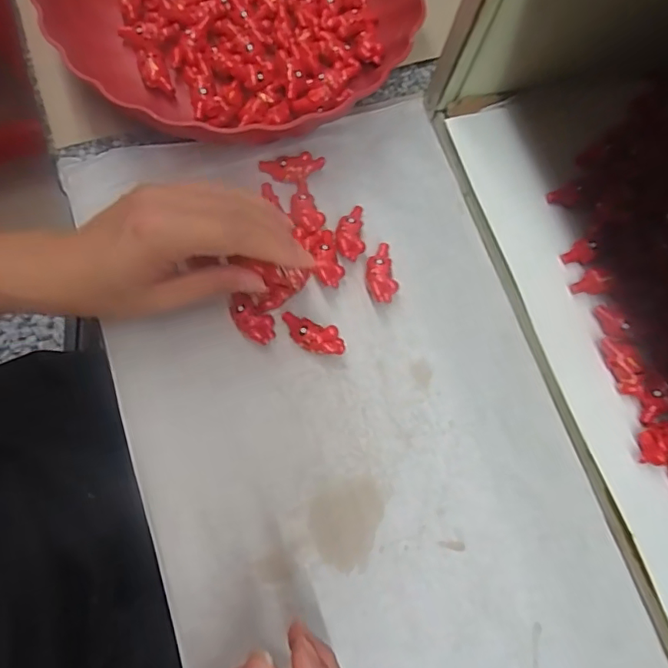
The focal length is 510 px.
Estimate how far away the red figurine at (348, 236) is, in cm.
32.9
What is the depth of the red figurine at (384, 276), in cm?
32.4
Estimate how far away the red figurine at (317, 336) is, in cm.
31.0
